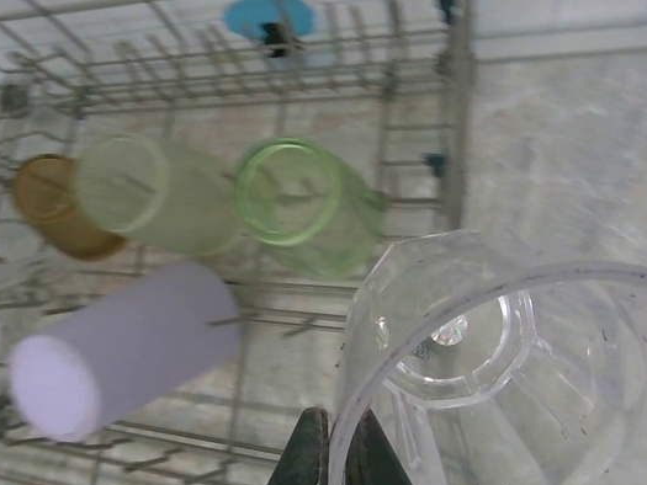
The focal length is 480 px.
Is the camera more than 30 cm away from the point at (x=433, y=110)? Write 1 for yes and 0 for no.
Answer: 1
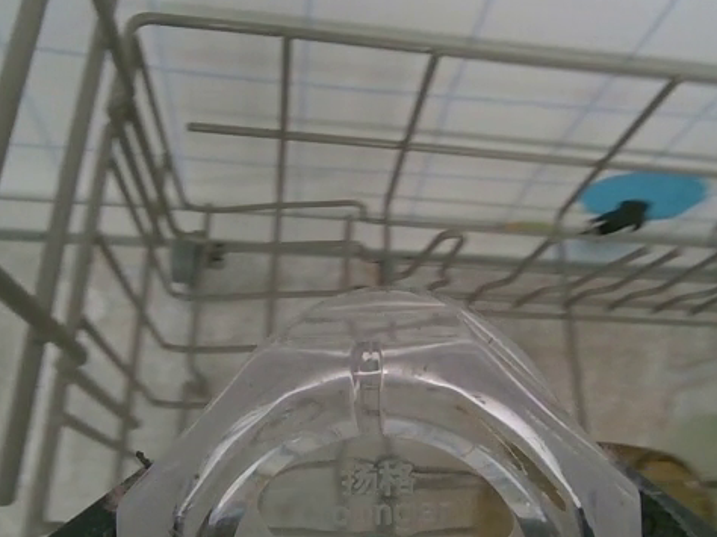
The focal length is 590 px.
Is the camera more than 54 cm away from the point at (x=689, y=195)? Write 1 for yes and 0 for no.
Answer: 0
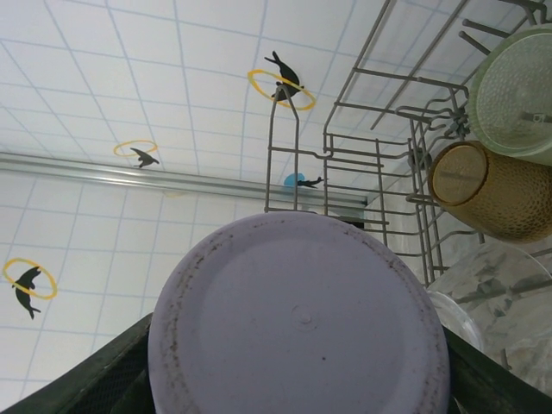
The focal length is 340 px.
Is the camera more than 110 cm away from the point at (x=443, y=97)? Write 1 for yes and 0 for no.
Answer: 0
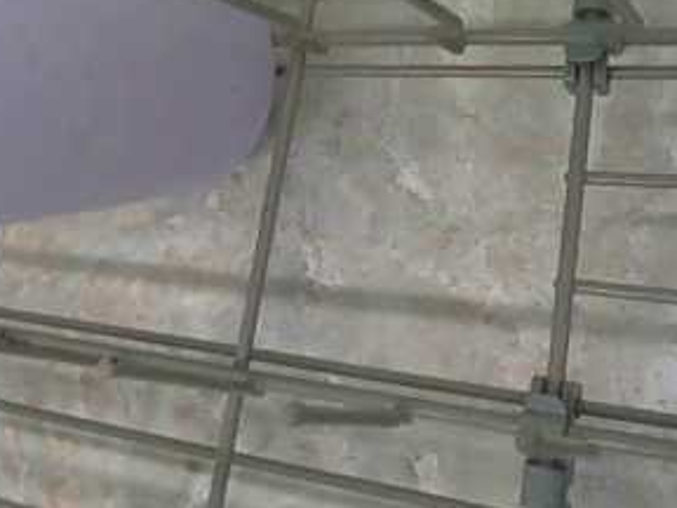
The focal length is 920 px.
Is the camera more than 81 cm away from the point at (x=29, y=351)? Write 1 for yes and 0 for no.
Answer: 0
